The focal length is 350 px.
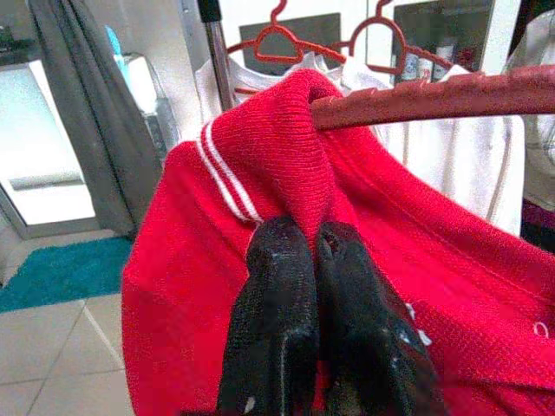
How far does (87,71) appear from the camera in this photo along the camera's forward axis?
954 mm

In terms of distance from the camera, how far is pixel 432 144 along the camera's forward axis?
0.399 meters

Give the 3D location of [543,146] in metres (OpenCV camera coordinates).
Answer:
(0.419, -0.106, 0.552)

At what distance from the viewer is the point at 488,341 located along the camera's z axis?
0.262 ft

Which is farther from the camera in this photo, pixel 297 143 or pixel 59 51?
pixel 59 51

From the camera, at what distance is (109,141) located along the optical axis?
1.071 m

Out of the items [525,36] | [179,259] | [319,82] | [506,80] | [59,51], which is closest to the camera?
[506,80]

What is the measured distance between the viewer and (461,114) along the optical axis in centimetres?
7.4

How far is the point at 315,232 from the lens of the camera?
0.088m

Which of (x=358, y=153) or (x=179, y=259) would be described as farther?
(x=179, y=259)

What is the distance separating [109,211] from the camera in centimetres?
119.0

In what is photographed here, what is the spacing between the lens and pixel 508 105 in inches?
2.70

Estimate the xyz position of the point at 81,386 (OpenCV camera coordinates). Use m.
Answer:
(-0.503, 0.442, 0.894)

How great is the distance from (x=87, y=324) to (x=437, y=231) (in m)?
1.155

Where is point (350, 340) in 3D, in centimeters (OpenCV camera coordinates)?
(1.2, 2.2, 6.0)

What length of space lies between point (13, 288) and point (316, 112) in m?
1.401

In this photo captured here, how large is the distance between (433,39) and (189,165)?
954mm

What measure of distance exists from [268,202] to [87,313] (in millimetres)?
1160

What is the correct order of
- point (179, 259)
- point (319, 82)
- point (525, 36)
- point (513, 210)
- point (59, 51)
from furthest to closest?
point (59, 51)
point (525, 36)
point (513, 210)
point (179, 259)
point (319, 82)

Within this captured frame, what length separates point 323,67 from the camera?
1.289 ft

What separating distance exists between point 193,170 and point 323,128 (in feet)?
0.146

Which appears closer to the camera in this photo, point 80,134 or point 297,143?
point 297,143

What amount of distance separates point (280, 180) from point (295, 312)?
0.129 ft
